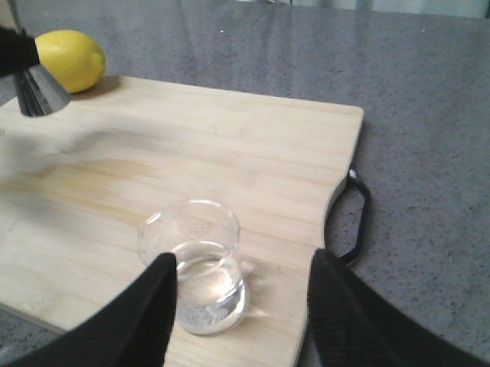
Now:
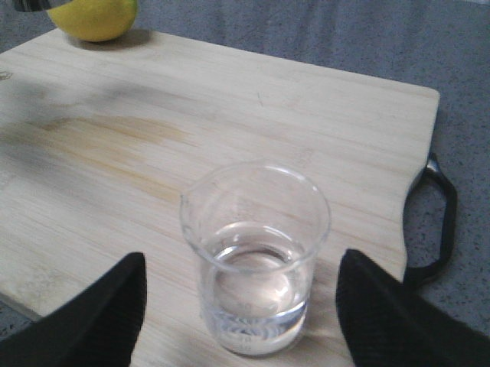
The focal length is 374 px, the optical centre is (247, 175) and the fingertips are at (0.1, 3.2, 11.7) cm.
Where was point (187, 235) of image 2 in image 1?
[143, 258]
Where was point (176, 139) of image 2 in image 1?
[146, 174]
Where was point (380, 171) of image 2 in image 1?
[310, 184]
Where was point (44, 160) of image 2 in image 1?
[40, 204]
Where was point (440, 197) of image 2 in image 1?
[361, 199]
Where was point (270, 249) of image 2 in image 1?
[214, 256]
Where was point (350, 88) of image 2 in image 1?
[289, 114]
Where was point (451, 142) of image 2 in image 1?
[375, 151]
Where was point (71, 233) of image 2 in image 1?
[67, 261]
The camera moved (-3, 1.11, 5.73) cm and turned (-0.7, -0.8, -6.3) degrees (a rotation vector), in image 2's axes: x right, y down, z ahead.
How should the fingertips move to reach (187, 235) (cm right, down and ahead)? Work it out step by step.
In image 1: (143, 258)
Lens distortion: small
With the camera's turn undone = (143, 258) rotated by (0.7, 0.8, 6.3) degrees = (141, 241)
Parallax in x = 141 - 187 = -46 px
Pixels from centre = 141 - 247 = -106 px
Depth = (focal length · move right - pixels from centre · move ahead) / parallax = (374 · (-3) - (-106) · 5.73) / (-46) = (-1122 - (-607.38)) / (-46) = -514.62 / (-46) = 11.2 cm
Right of the camera = (x - centre x) · depth / focal length = (187 - 247) · 11.2 / 374 = -1.8 cm
Down from the camera = (y - centre y) · depth / focal length = (235 - 175) · 11.2 / 374 = 1.8 cm
From the fingertips = (right, down, depth) - fingertips = (-1.8, 1.8, 11.2) - (0.1, 3.2, 11.7) = (-1.9, -1.4, -0.5) cm
Between the fingers? maybe
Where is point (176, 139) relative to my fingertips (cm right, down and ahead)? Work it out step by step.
In image 1: (146, 174)
Lens distortion: small
With the camera's turn undone = (146, 174) rotated by (0.7, 0.8, 6.3) degrees = (153, 159)
Parallax in x = 153 - 176 = -23 px
Pixels from centre = 153 - 247 = -94 px
Depth = (focal length · move right - pixels from centre · move ahead) / parallax = (374 · (-3) - (-94) · 5.73) / (-23) = (-1122 - (-538.62)) / (-23) = -583.38 / (-23) = 25.4 cm
Right of the camera = (x - centre x) · depth / focal length = (176 - 247) · 25.4 / 374 = -4.8 cm
Down from the camera = (y - centre y) · depth / focal length = (139 - 175) · 25.4 / 374 = -2.4 cm
From the fingertips = (right, down, depth) - fingertips = (-4.8, -2.4, 25.4) - (0.1, 3.2, 11.7) = (-4.9, -5.6, 13.7) cm
Between the fingers? no
